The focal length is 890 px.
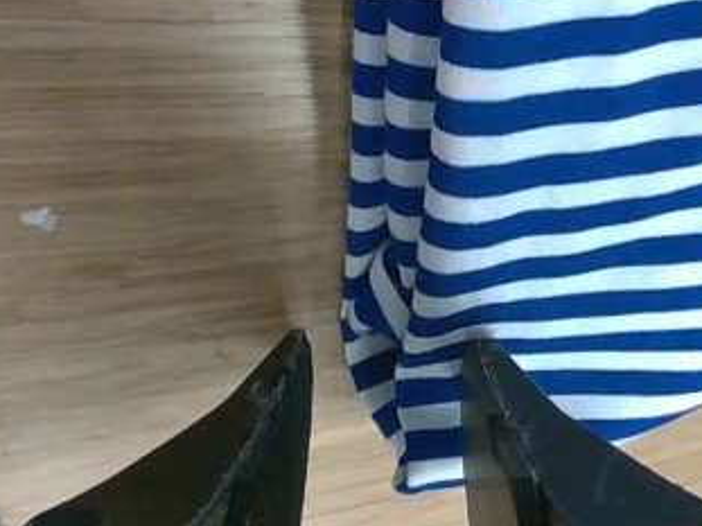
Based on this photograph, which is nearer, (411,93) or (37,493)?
(411,93)

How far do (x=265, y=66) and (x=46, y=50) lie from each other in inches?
1.16

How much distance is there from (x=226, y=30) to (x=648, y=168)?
6.6cm

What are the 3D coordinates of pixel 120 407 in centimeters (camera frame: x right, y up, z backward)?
(-3.7, -2.3, -14.7)

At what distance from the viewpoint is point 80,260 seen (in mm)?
132

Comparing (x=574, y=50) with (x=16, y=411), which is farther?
(x=16, y=411)

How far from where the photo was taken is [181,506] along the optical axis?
7.9 centimetres

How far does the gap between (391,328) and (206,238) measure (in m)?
0.034

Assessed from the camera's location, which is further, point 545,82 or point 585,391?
point 585,391

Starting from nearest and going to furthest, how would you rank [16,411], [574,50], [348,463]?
1. [574,50]
2. [16,411]
3. [348,463]

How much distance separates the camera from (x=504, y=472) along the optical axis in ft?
0.290

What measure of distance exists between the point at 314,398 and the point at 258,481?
0.076 m

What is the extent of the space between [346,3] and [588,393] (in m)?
0.080

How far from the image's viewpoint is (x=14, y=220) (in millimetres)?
125

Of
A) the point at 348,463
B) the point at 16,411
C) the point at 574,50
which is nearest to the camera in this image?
the point at 574,50

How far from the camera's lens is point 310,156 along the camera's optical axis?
0.138 meters

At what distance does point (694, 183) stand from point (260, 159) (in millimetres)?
69

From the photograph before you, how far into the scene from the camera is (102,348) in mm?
140

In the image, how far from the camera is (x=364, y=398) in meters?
0.158

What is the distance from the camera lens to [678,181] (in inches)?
5.40

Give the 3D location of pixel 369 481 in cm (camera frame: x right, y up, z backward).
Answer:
(0.4, -4.4, -18.1)

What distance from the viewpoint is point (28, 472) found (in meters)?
0.146

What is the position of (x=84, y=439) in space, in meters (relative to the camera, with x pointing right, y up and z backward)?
(-0.043, -0.029, -0.147)
